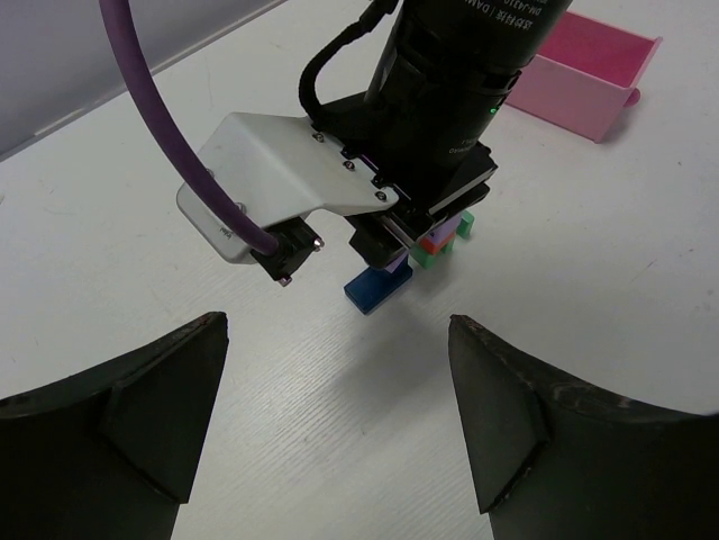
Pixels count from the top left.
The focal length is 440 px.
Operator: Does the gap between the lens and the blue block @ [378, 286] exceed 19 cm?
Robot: yes
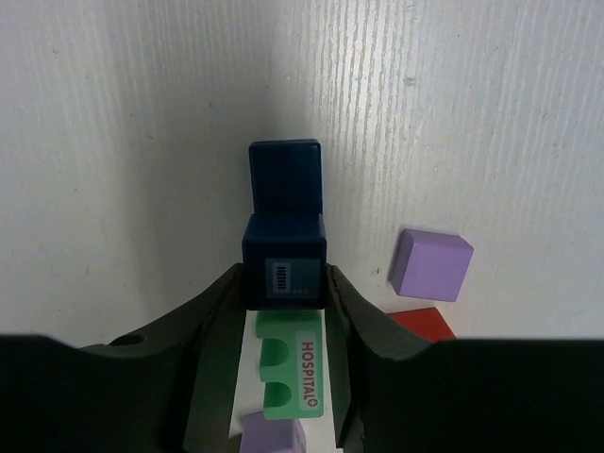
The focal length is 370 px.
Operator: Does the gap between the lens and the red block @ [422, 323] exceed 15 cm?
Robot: yes
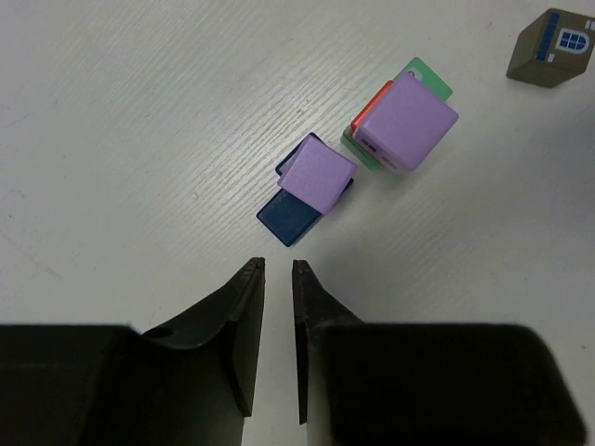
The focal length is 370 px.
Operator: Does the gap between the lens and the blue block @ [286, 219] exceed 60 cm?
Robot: no
